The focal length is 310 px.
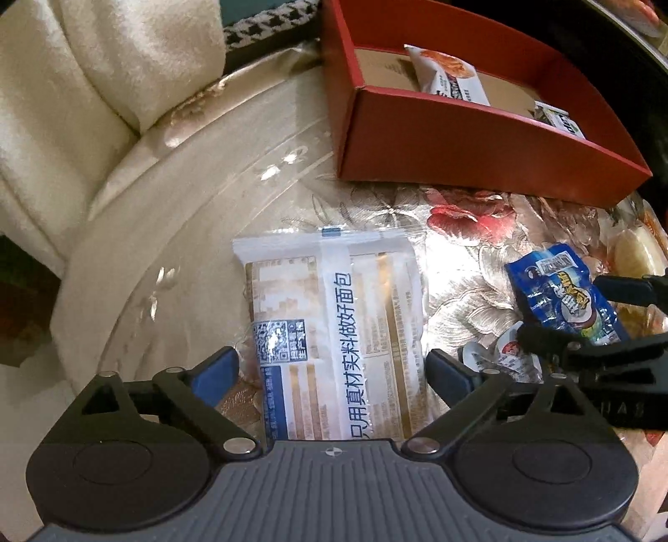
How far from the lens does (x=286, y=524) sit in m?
0.040

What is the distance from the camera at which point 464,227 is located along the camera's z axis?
0.602 feet

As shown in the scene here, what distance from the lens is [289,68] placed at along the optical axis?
8.83 inches

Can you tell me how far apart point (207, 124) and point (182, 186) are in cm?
6.1

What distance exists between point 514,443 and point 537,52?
387 mm

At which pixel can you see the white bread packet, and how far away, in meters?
(334, 329), 0.139 meters

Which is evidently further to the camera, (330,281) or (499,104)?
(499,104)

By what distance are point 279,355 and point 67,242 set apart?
0.224 m

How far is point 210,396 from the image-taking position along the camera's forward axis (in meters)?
0.111

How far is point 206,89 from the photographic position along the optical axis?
8.03 inches

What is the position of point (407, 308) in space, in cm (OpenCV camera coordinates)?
(3.4, 1.2, 14.3)

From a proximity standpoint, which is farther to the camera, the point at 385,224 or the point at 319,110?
the point at 319,110

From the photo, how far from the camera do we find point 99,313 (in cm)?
16.3

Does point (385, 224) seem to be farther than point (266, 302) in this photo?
Yes

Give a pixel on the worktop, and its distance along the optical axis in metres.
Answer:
(201, 200), 0.185 metres

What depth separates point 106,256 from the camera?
17.5cm

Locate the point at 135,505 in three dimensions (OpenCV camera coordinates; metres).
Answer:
(-0.035, 0.040, 0.036)

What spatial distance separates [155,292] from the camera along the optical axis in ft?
0.547

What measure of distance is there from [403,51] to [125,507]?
1.163ft
